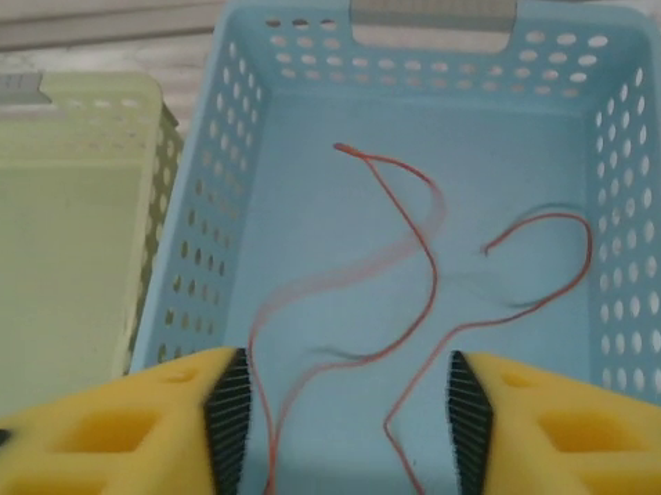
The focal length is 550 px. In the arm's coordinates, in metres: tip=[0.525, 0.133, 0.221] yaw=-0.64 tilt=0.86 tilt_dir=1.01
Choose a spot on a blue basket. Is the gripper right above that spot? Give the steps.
Blue basket: pixel (551, 120)
Going straight down, the gripper lands at: (384, 393)
Offset right in the image ≈ 0.100 m
Offset up in the image ≈ 0.148 m
Image right, in the arm's axes = (cos(yaw), sin(yaw)) = (cos(-0.64), sin(-0.64)) = (0.802, -0.597)
Image up, in the arm's axes = (-sin(yaw), cos(yaw)) = (0.597, 0.802)
Move = offset right * image right + offset up * image up = 0.100 * (0.802, -0.597) + 0.148 * (0.597, 0.802) = (0.169, 0.059) m
Target = tip + move = (0.525, 0.133) + (0.169, 0.059) = (0.694, 0.192) m
Distance to move = sqrt(0.169^2 + 0.059^2) = 0.179 m
Lined up (within 0.02 m)? 0.179 >= 0.02, so no
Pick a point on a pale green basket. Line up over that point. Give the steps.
Pale green basket: pixel (38, 176)
Going straight down, the gripper lands at: (384, 393)
Offset right in the image ≈ -0.213 m
Offset up in the image ≈ 0.123 m
Image right, in the arm's axes = (cos(yaw), sin(yaw)) = (cos(-0.64), sin(-0.64)) = (0.802, -0.597)
Image up, in the arm's axes = (-sin(yaw), cos(yaw)) = (0.597, 0.802)
Move = offset right * image right + offset up * image up = -0.213 * (0.802, -0.597) + 0.123 * (0.597, 0.802) = (-0.097, 0.226) m
Target = tip + move = (0.525, 0.133) + (-0.097, 0.226) = (0.428, 0.359) m
Distance to move = sqrt((-0.097)^2 + 0.226^2) = 0.246 m
Lined up before moving (within 0.02 m)? 0.246 >= 0.02, so no
